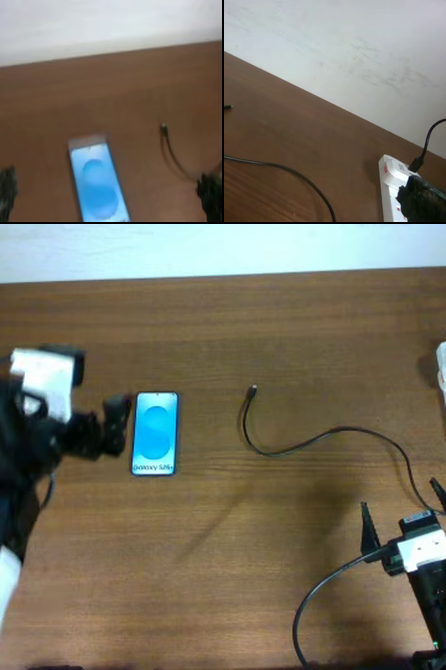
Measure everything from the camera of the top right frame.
Where is the socket near (393, 192) left-right relative to the gripper fingers, and how far? (in millimeters) Reply in plain English.
Answer: 146 millimeters right.
In the approach direction, what's the distance between the fingertips and the socket near (393, 192)? (in millimeters) Reply in plain English.
Answer: 192 millimeters ahead.
camera image wise should i go up or down to be aiming at the socket near (393, 192)
Reply in plain English.
Answer: Shift down.
